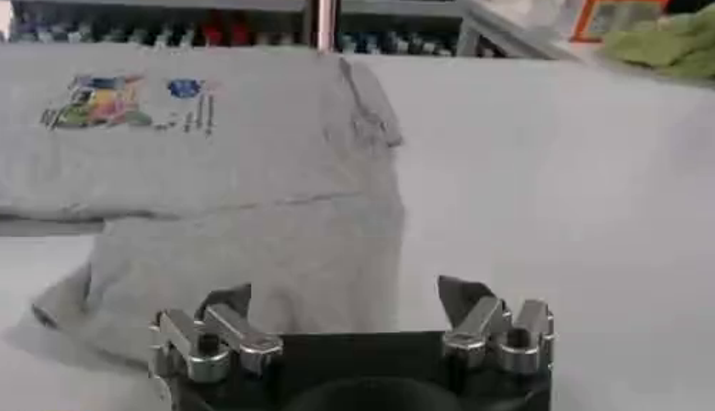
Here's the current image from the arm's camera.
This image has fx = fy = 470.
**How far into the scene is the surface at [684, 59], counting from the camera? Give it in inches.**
27.8 inches.

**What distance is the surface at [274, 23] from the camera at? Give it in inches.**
58.1 inches.

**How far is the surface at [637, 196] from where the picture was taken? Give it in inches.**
15.4 inches.

